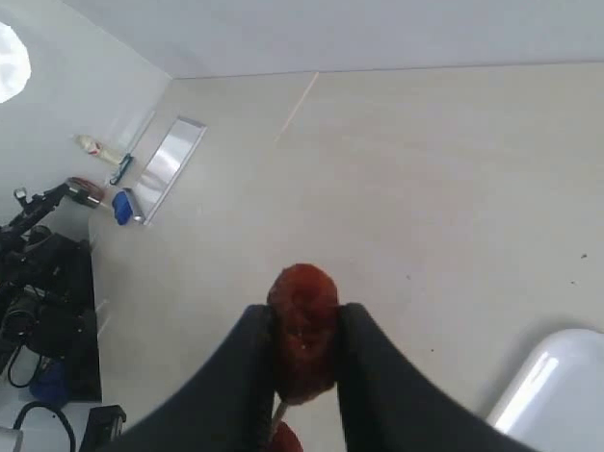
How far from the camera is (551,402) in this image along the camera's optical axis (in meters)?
0.291

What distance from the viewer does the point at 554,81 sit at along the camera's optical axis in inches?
15.87

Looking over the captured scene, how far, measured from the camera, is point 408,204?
475 mm

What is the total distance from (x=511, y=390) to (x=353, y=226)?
0.258 m

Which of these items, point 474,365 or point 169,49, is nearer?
point 474,365

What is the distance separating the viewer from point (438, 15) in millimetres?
452

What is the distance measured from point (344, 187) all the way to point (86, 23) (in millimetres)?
1604

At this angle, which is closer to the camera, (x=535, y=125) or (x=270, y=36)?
(x=535, y=125)

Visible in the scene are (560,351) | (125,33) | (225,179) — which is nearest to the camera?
(560,351)

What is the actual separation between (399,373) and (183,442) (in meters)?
0.039

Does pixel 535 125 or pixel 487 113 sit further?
pixel 487 113

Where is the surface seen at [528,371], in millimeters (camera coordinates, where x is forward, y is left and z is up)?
(302, -141, -90)

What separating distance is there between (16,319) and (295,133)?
713 mm

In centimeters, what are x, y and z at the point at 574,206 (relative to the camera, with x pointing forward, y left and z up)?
(33.8, -19.3, 1.4)

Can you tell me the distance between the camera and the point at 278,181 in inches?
28.73

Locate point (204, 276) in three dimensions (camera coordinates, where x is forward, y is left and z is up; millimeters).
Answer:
(778, 158, -82)

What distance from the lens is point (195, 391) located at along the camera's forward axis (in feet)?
0.259

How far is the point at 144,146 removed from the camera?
1.741 m

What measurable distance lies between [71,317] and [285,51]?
2.508ft

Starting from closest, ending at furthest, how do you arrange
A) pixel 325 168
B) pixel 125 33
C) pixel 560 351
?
pixel 560 351, pixel 325 168, pixel 125 33

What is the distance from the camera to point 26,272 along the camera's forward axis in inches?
40.02

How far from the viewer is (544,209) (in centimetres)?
35.6

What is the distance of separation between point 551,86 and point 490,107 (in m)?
0.057
